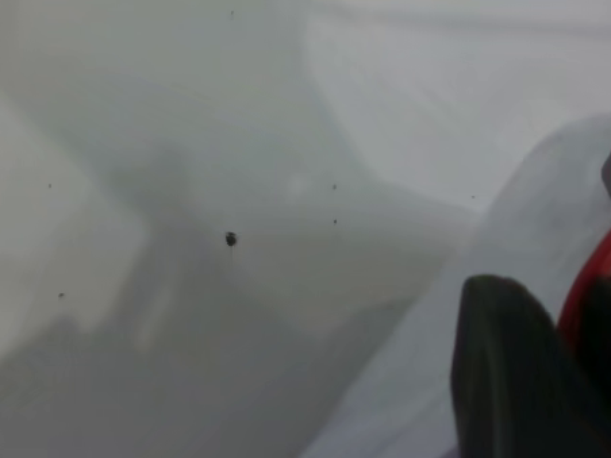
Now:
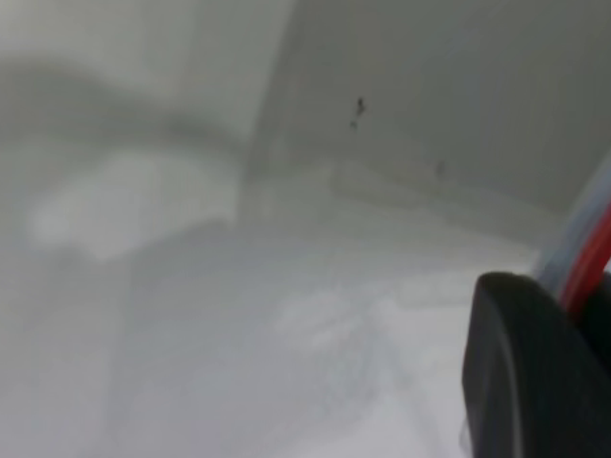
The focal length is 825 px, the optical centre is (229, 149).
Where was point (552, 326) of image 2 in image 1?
on the gripper
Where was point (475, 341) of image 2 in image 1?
on the gripper
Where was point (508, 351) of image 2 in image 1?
on the gripper
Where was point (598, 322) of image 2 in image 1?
on the gripper
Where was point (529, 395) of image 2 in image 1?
on the gripper
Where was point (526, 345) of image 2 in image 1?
on the gripper
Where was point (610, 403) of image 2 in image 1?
on the gripper
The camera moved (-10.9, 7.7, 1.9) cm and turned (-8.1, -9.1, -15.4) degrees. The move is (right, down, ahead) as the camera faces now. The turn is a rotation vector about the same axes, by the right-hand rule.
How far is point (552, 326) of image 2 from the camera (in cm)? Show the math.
In image 1: it moves with the camera, so can't triangulate
Depth by eye ~ 10.9 cm
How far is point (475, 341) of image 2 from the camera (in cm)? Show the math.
In image 1: it moves with the camera, so can't triangulate
Depth by eye ~ 12.5 cm
